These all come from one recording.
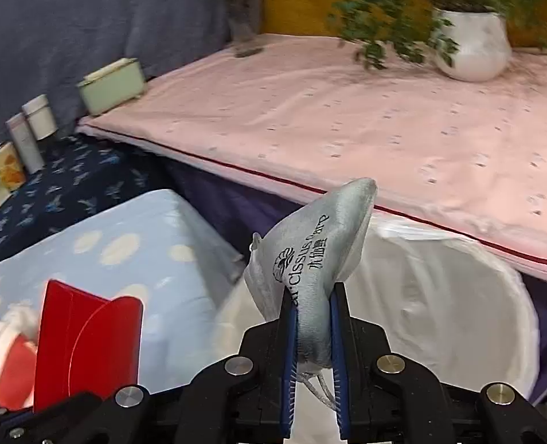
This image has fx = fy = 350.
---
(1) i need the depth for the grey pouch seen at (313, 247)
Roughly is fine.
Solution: about 12 cm
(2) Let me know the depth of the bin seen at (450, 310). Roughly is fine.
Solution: about 33 cm
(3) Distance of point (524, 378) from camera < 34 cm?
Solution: yes
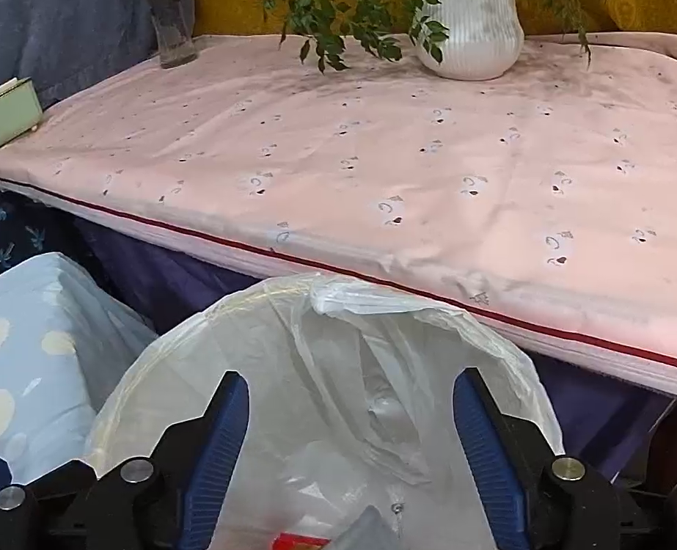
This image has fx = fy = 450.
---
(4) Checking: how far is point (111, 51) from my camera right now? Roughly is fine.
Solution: about 102 cm
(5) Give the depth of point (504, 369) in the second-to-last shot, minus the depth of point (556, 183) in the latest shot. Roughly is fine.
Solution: -12 cm
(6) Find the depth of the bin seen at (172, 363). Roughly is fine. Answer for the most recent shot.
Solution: about 29 cm
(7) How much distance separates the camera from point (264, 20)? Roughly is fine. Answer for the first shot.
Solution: about 114 cm
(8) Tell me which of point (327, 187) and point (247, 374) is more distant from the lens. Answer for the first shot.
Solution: point (327, 187)
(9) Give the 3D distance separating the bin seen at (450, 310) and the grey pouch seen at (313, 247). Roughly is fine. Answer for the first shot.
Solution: about 29 cm
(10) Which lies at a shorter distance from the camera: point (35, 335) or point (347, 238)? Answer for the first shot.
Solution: point (347, 238)
